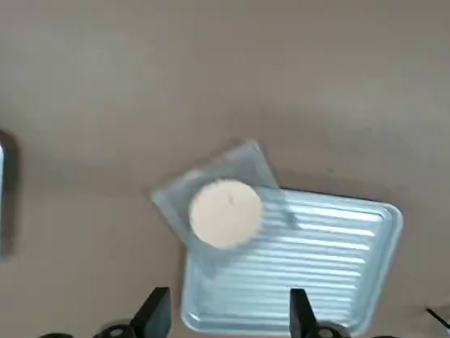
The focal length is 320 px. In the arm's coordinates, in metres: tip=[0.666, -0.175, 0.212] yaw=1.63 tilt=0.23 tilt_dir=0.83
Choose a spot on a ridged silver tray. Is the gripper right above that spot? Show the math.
Ridged silver tray: pixel (311, 275)
Spot straight below the gripper: (213, 194)
Gap right in the picture ≈ 0.123 m
Gap up in the picture ≈ -0.118 m
Picture right, in the arm's axes = (cos(yaw), sin(yaw)) = (cos(1.63), sin(1.63)) = (-0.059, 0.998)
Picture up, in the arm's axes = (-sin(yaw), cos(yaw)) = (-0.998, -0.059)
Move = gap right · picture right + gap up · picture up = 0.123 · (-0.059, 0.998) + (-0.118) · (-0.998, -0.059) = (0.111, 0.130) m
New position = tip + move = (0.666, -0.175) + (0.111, 0.130) = (0.777, -0.045) m
Length of the move = √(0.111² + 0.130²) = 0.171 m
Lined up (within 0.02 m)? 0.171 ≥ 0.02, so no
